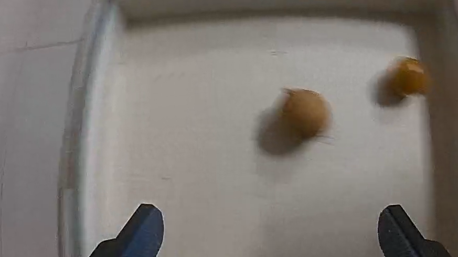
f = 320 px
> Would a gripper nudging the brown fruit @ 306,112 straight to the image's vertical midline push it right or left?
Left
> Using clock directions with 12 straight ahead, is the brown fruit @ 306,112 nearer 9 o'clock or 3 o'clock for someone behind the camera facing the same way?
3 o'clock
